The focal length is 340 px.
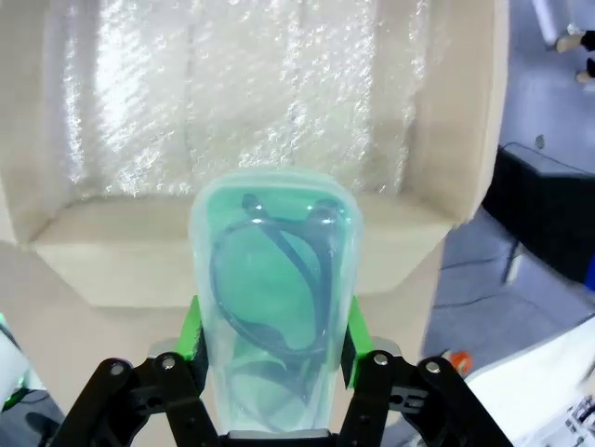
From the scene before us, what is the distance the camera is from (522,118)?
4.456 ft

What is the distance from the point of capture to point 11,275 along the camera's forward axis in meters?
0.30

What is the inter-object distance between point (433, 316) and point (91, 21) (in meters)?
1.86

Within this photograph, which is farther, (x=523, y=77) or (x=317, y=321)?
(x=523, y=77)

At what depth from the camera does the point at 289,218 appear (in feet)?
0.37

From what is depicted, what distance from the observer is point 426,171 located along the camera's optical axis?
0.30 meters

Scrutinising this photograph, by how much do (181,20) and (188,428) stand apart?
0.29m

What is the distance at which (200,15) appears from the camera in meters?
0.24

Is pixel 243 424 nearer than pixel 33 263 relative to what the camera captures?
Yes

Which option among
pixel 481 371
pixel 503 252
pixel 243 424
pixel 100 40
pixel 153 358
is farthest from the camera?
pixel 503 252

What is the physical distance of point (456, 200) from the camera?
26.8 cm

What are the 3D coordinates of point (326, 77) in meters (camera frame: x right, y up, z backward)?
(0.026, 0.138, -0.283)

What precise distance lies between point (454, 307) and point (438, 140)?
5.505 ft

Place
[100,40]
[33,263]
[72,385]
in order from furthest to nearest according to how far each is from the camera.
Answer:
[72,385]
[33,263]
[100,40]

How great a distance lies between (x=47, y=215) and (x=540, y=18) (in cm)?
202.2

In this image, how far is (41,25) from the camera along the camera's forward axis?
17.7 cm

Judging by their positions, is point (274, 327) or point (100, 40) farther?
point (100, 40)

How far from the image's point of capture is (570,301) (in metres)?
1.94

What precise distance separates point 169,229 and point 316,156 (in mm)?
151

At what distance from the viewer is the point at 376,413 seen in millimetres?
83

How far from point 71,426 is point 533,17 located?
77.96 inches

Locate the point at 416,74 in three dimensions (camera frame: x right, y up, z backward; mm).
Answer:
(116, 152, -292)

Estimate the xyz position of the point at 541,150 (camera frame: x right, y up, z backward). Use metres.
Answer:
(1.336, 0.436, -1.463)
